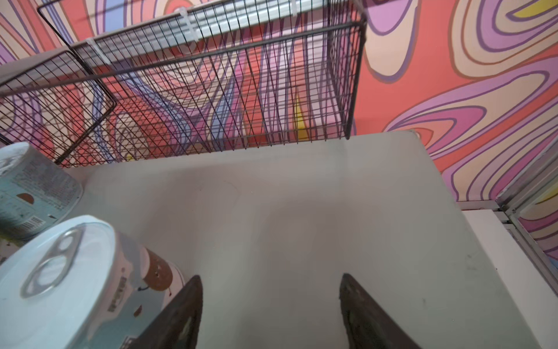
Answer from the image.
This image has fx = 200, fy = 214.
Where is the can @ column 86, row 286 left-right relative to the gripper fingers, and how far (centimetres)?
For the can @ column 86, row 286: 7.5 cm left.
